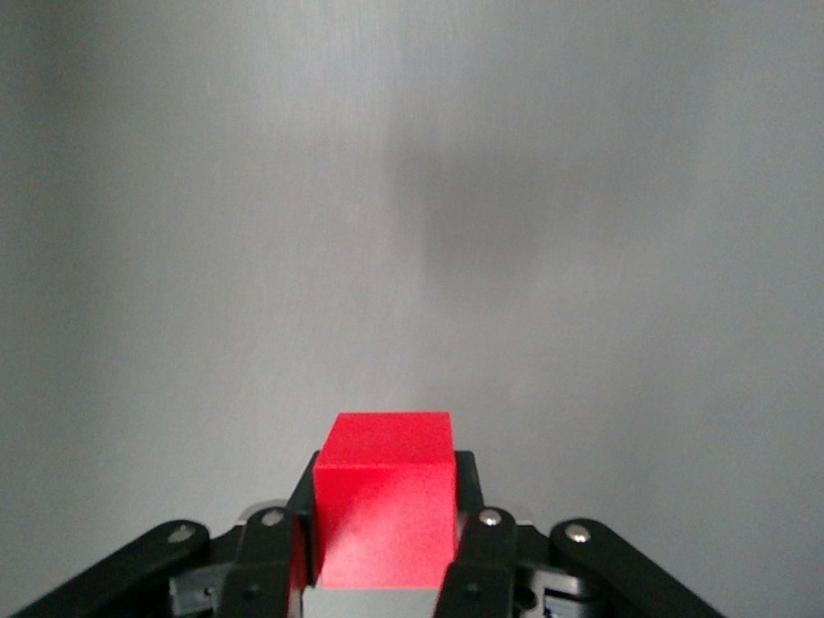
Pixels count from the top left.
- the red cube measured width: 0.035 m
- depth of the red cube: 0.122 m
